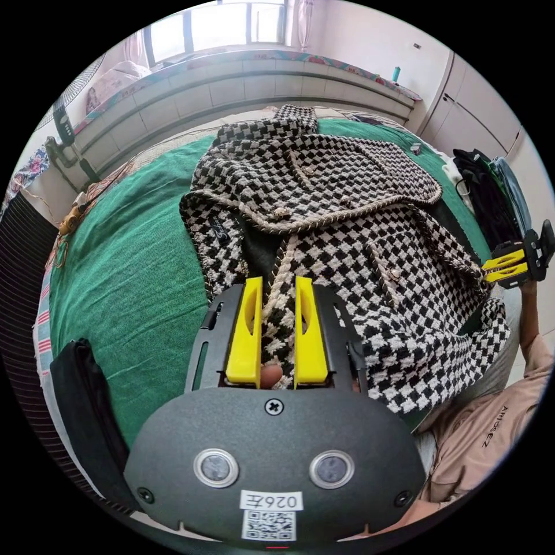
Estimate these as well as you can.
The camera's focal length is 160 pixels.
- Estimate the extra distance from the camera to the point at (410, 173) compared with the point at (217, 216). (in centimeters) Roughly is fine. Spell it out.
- seven centimetres
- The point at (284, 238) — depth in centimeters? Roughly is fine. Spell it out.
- nineteen centimetres
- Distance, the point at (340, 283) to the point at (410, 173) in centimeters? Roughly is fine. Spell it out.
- forty centimetres
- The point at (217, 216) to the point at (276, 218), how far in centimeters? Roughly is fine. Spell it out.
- eight centimetres
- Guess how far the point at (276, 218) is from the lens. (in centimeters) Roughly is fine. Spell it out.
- nineteen centimetres
